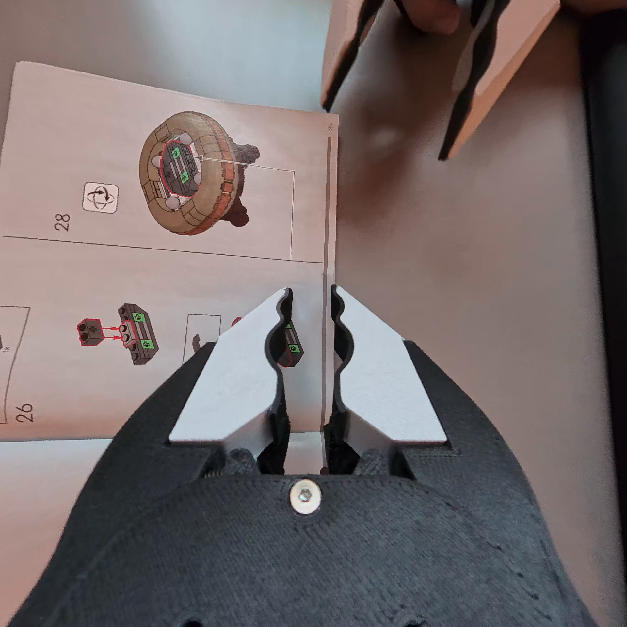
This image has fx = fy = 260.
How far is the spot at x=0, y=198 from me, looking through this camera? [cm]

13.2

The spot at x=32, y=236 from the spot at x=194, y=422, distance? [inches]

5.7

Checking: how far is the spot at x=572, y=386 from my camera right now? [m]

0.190

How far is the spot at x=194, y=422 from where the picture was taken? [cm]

6.8

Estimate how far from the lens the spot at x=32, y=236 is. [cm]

13.3

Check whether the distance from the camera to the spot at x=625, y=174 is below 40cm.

Yes.

